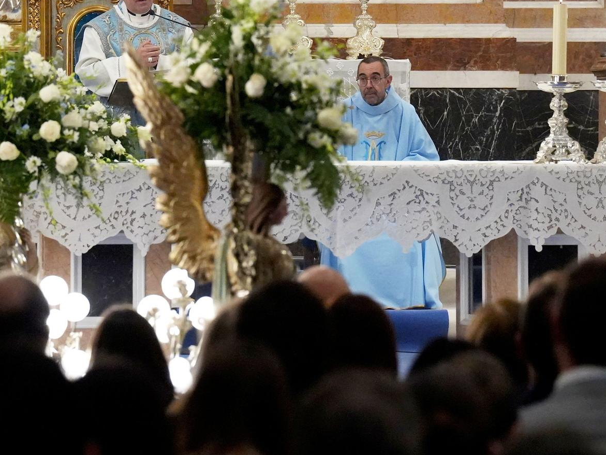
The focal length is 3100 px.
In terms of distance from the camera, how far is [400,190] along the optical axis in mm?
14807

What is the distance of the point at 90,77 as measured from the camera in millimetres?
12160

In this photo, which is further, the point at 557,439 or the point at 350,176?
the point at 350,176

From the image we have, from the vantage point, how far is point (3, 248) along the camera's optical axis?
37.9 feet

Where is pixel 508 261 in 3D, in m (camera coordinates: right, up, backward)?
(1.08, -0.18, -16.26)

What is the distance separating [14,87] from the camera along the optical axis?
11737 mm

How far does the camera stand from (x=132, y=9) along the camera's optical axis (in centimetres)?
1674

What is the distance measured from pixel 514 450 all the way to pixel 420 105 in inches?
737

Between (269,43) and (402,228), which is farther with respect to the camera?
(402,228)

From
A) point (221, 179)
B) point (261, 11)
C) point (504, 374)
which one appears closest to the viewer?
point (504, 374)

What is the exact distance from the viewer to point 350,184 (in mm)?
14672

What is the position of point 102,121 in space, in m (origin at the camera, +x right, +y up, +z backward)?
(-0.81, 0.43, -12.53)

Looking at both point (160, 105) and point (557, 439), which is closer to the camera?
point (557, 439)

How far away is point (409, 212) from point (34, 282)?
6.72 m

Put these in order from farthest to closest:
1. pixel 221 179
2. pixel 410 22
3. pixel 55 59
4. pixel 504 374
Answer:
pixel 410 22 → pixel 221 179 → pixel 55 59 → pixel 504 374

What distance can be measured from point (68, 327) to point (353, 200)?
5.03ft

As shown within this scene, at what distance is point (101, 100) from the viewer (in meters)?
17.1

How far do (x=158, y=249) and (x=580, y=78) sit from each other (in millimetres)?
8117

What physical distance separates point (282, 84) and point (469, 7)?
1297 centimetres

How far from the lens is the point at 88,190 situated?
14.2m

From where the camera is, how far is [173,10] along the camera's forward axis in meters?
22.9

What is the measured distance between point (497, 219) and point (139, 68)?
497 centimetres

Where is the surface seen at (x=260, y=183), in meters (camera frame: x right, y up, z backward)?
(-0.14, 0.14, -10.12)
